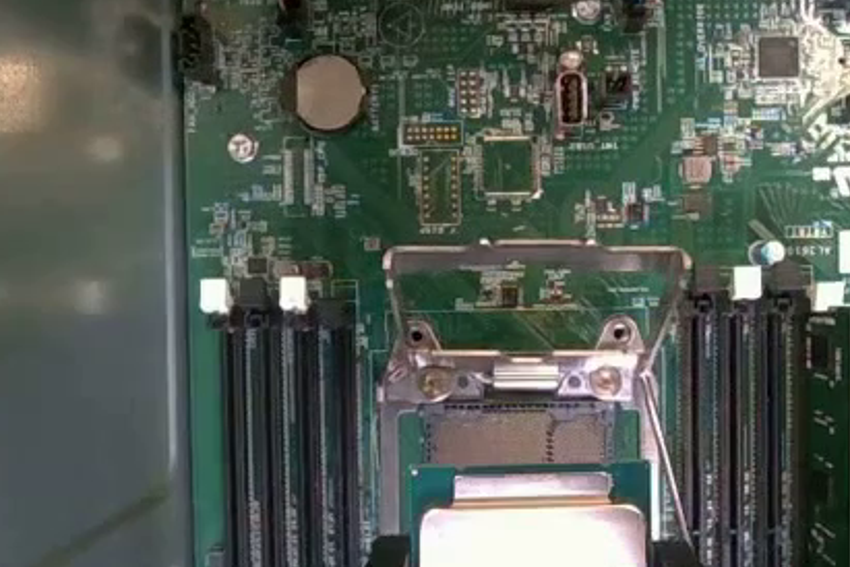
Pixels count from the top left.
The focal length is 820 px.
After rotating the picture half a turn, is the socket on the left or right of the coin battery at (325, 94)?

left

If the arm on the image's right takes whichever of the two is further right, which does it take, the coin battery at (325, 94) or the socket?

the socket

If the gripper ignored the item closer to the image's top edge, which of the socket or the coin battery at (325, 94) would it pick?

the socket

